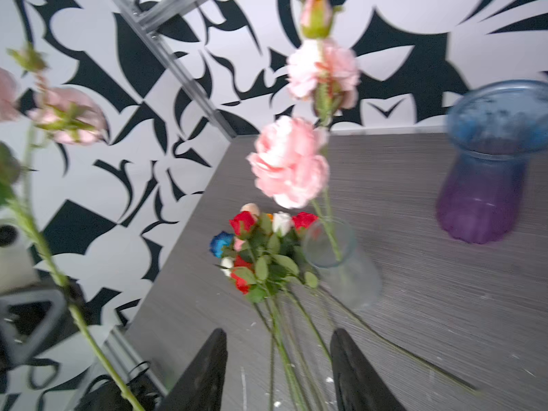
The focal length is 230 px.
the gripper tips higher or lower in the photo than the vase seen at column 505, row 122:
lower
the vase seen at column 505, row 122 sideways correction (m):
right 0.265
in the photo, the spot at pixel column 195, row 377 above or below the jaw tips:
below
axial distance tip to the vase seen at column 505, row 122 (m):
0.217
